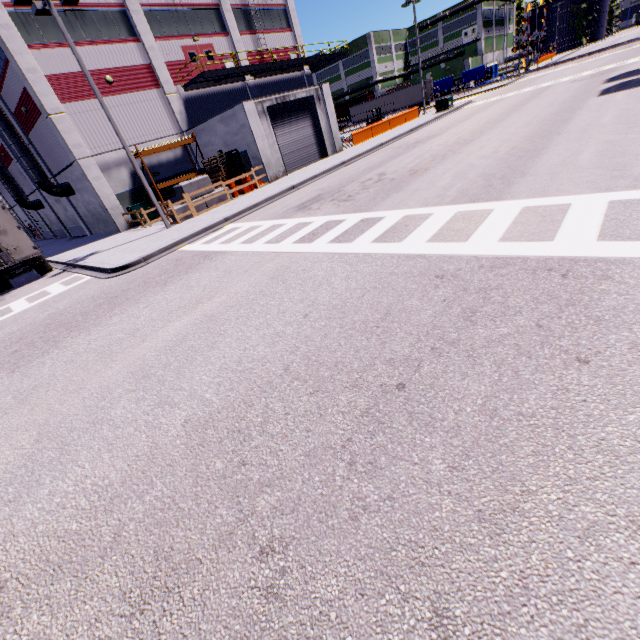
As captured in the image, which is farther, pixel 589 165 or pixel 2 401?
pixel 589 165

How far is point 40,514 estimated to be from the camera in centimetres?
356

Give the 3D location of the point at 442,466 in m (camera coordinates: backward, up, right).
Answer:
(-2.74, -1.26, 1.05)

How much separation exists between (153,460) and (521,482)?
376cm

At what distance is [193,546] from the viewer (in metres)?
2.77

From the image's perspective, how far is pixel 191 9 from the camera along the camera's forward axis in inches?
964

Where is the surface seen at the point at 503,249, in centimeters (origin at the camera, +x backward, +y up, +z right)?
(-561, 124, 322)

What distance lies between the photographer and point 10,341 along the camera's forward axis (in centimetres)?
938

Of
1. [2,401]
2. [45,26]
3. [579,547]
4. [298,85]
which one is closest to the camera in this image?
[579,547]

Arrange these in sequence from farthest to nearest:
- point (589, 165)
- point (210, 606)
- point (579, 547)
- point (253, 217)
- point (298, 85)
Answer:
point (298, 85) → point (253, 217) → point (589, 165) → point (210, 606) → point (579, 547)

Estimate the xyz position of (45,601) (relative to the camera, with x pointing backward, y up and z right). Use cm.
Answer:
(-274, -241, -235)

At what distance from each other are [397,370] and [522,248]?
138 inches

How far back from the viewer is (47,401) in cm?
570

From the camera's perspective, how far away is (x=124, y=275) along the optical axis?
40.7 ft

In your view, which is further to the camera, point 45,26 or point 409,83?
point 409,83

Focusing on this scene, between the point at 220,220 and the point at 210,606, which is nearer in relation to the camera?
the point at 210,606

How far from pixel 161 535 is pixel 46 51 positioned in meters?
28.2

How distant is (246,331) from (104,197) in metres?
22.8

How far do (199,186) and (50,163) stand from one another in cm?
1561

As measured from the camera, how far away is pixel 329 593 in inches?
87.7

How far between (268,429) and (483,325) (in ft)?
9.72

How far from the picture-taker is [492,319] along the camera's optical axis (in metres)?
4.14

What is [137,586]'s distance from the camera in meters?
2.63
